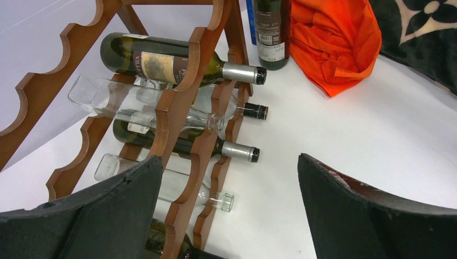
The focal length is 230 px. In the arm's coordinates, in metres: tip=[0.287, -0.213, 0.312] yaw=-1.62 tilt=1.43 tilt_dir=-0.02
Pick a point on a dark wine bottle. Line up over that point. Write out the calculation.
Dark wine bottle: pixel (227, 148)
Spot straight below the gripper: (264, 229)
Error right in the picture ≈ -0.055 m
Error up in the picture ≈ 0.135 m
Picture right, in the arm's axes = (cos(yaw), sin(yaw)) = (cos(-1.62), sin(-1.62)) = (-0.049, -0.999)
Picture up, in the arm's axes = (-sin(yaw), cos(yaw)) = (0.999, -0.049)
Move = error right × picture right + error up × picture up = -0.055 × (-0.049, -0.999) + 0.135 × (0.999, -0.049) = (0.138, 0.048) m
Target = tip + move = (0.287, -0.213) + (0.138, 0.048) = (0.425, -0.165) m
Length of the move = √(0.138² + 0.048²) = 0.146 m
Lined up to begin with (within 0.02 m)? 0.146 ≥ 0.02, so no
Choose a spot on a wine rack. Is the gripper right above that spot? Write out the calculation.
Wine rack: pixel (39, 87)
Spot straight below the gripper: (264, 229)
Error right in the picture ≈ -0.260 m
Error up in the picture ≈ 0.141 m
Picture right, in the arm's axes = (cos(yaw), sin(yaw)) = (cos(-1.62), sin(-1.62)) = (-0.049, -0.999)
Picture up, in the arm's axes = (-sin(yaw), cos(yaw)) = (0.999, -0.049)
Move = error right × picture right + error up × picture up = -0.260 × (-0.049, -0.999) + 0.141 × (0.999, -0.049) = (0.154, 0.253) m
Target = tip + move = (0.287, -0.213) + (0.154, 0.253) = (0.441, 0.040) m
Length of the move = √(0.154² + 0.253²) = 0.296 m
Lined up (within 0.02 m)? 0.296 ≥ 0.02, so no
